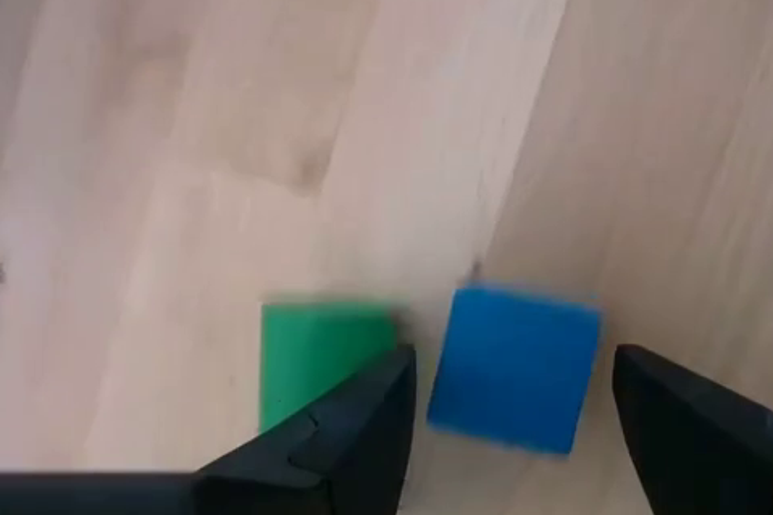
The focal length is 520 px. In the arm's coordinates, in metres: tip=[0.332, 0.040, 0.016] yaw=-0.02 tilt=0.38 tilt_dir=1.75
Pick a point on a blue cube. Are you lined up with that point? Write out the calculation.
Blue cube: pixel (513, 368)
Going straight down, the gripper lands at: (514, 375)
Offset right in the image ≈ 0.000 m
Offset up in the image ≈ 0.002 m
Image right, in the arm's axes = (cos(yaw), sin(yaw)) = (cos(-0.02), sin(-0.02)) = (1.000, -0.020)
Image up, in the arm's axes = (-sin(yaw), cos(yaw)) = (0.020, 1.000)
Move = offset right × image right + offset up × image up = 0.000 × (1.000, -0.020) + 0.002 × (0.020, 1.000) = (0.000, 0.002) m
New position = tip + move = (0.332, 0.040) + (0.000, 0.002) = (0.332, 0.042) m
Distance to move = √(0.000² + 0.002²) = 0.002 m
Lined up (within 0.02 m)? 0.002 < 0.02, so yes
